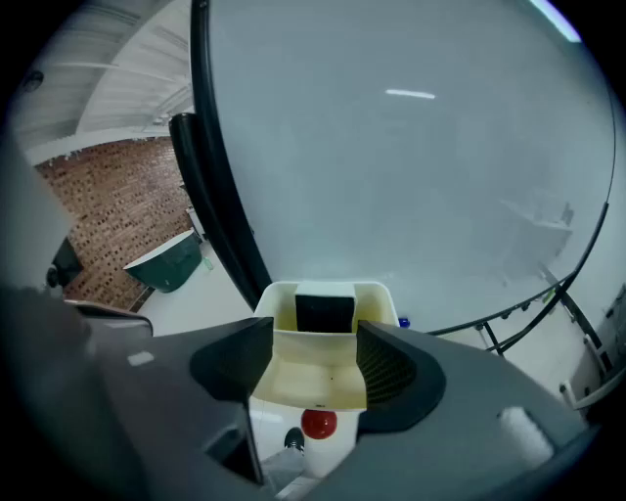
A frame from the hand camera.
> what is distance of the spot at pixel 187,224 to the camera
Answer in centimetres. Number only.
247.0
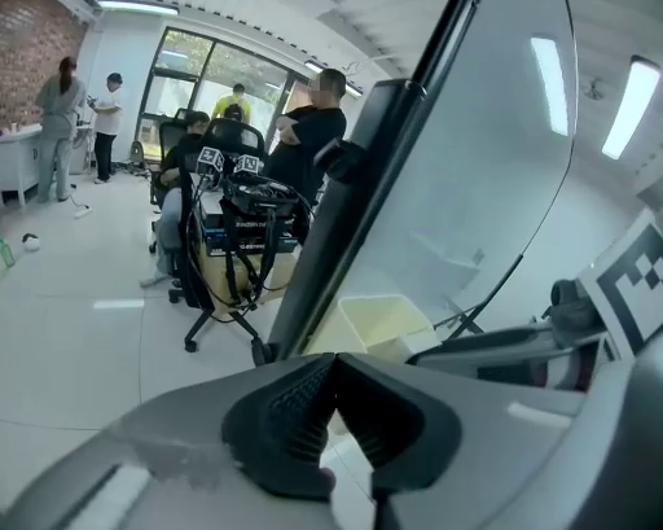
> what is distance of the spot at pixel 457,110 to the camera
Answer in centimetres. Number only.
11.8
